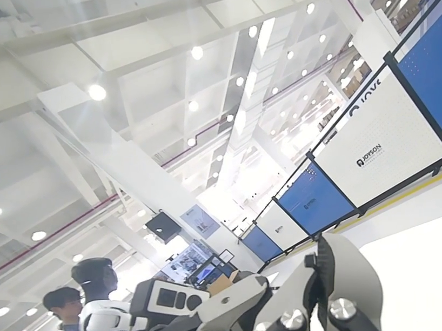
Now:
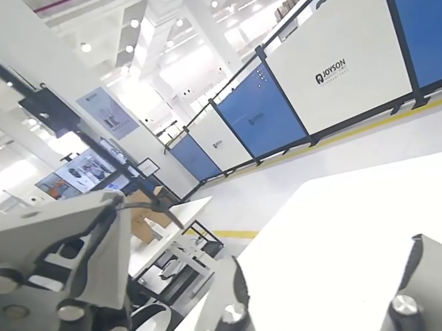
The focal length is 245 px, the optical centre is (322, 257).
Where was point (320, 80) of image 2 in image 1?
[360, 164]
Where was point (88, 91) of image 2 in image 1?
[188, 208]
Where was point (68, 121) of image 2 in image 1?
[174, 231]
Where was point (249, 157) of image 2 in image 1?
[306, 235]
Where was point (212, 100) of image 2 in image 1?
[274, 197]
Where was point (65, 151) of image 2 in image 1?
[169, 253]
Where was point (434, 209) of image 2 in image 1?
out of view
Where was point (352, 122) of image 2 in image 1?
[396, 190]
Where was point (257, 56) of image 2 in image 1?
[307, 159]
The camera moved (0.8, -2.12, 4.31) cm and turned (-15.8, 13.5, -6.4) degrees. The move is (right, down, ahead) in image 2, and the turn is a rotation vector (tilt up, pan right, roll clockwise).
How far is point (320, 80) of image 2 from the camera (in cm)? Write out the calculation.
Same point in image 1: (360, 164)
Lens distortion: small
With the camera's turn undone = (360, 164) rotated by (15.8, -13.5, 6.4) degrees = (319, 80)
Shift in x = 319 - 320 = -1 px, too small to triangulate
Depth by eye ≈ 239.0 cm
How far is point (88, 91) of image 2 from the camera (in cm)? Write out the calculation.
Same point in image 1: (188, 208)
Lens distortion: too large to triangulate
Depth by eye ≈ 359.1 cm
